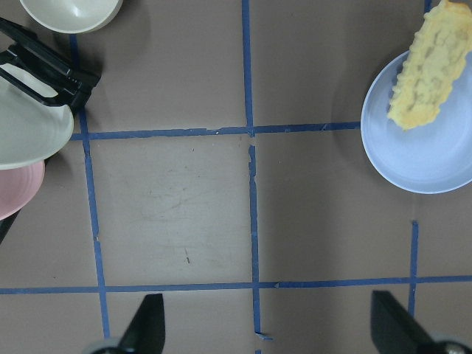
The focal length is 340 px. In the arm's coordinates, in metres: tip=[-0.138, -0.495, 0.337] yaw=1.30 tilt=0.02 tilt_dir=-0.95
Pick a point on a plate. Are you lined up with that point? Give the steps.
Plate: at (426, 158)
Where the gripper would land: (251, 187)
Error right in the image ≈ 0.251 m
Error up in the image ≈ 0.038 m
Image right, in the arm's axes = (cos(yaw), sin(yaw)) = (cos(1.30), sin(1.30)) = (0.267, 0.964)
Image up, in the arm's axes = (-sin(yaw), cos(yaw)) = (-0.964, 0.267)
Move = error right × image right + error up × image up = 0.251 × (0.267, 0.964) + 0.038 × (-0.964, 0.267) = (0.030, 0.252) m
New position = tip + move = (-0.138, -0.495) + (0.030, 0.252) = (-0.108, -0.243) m
Distance to move = √(0.030² + 0.252²) = 0.254 m
Lined up (within 0.02 m)? 0.254 ≥ 0.02, so no
